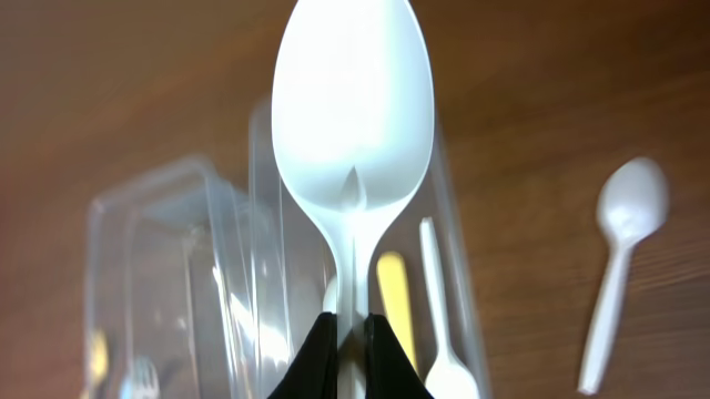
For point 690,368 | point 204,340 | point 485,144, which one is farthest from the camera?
point 204,340

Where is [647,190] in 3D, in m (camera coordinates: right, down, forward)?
(0.213, -0.006, 0.257)

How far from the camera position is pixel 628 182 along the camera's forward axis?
26.2 centimetres

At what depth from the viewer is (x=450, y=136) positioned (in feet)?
1.047

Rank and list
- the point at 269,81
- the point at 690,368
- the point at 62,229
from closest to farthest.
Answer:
the point at 690,368 < the point at 269,81 < the point at 62,229

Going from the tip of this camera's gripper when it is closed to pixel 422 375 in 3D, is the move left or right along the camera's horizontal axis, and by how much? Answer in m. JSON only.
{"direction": "right", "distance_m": 0.055}

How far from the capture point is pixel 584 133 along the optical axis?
282 mm

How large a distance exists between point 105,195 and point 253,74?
248 mm

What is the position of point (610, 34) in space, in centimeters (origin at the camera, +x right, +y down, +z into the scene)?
(21.3, -13.4, 29.3)

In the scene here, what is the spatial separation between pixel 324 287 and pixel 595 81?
0.284 m

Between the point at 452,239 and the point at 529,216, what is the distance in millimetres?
62

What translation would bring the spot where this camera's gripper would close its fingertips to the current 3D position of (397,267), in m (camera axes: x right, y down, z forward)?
(0.039, 0.024, 0.208)

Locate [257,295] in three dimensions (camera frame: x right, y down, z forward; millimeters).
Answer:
(-90, 94, 345)

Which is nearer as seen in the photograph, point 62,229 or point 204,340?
point 204,340

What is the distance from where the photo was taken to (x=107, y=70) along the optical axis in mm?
524

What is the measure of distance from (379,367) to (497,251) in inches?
9.56

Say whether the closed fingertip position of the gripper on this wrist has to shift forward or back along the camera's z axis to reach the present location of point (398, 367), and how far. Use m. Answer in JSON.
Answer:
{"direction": "back", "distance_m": 0.030}

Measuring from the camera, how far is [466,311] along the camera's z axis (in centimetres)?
27.9

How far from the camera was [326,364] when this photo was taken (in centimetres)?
6.8

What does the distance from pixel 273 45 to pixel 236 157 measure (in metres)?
0.140

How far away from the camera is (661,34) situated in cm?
28.0

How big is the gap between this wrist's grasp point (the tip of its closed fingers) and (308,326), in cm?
24.1

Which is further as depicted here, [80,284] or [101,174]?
[101,174]

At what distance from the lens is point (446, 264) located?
293 mm

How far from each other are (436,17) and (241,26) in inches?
9.54

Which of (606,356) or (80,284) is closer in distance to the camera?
(606,356)

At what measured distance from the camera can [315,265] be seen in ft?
1.088
